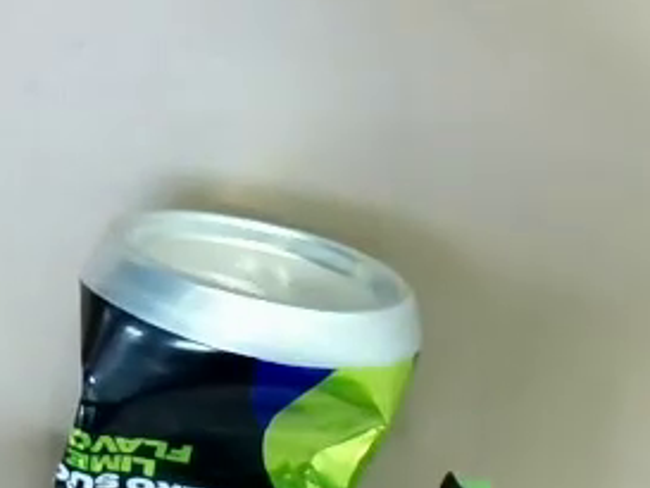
**What is the depth value of the spot at pixel (617, 51)? Report lengths in mm. Roughly is fine. Digits only.**
145

**Need depth of the spot at pixel (58, 79) from the camera. Report lengths in mm. Roughly is fine. Digits only.**
143

**How far from the spot at pixel (617, 51) is the spot at pixel (13, 132)? Report lengths in mm. Roughly is fine. Digits only.**
107

